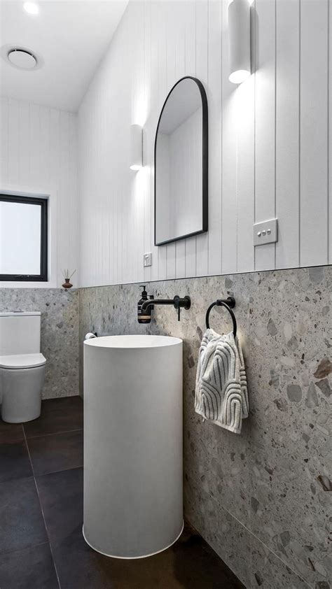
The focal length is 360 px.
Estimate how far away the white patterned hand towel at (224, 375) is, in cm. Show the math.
Opposite edges: (231, 331), (231, 432)
Physical size ≈ 33.5 cm
Size in the image = 432 − 331 = 101 px
Depth = focal length × physical size ÷ size in the image = 360 × 33.5 ÷ 101 = 119.4 cm
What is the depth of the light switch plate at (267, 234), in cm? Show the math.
Opposite edges: (266, 220), (266, 245)
Physical size ≈ 7.7 cm
Size in the image = 245 − 220 = 25 px
Depth = focal length × physical size ÷ size in the image = 360 × 7.7 ÷ 25 = 110.9 cm
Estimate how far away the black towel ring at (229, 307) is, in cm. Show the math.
Opposite edges: (234, 297), (234, 337)
Physical size ≈ 14.1 cm
Size in the image = 337 − 297 = 40 px
Depth = focal length × physical size ÷ size in the image = 360 × 14.1 ÷ 40 = 126.9 cm
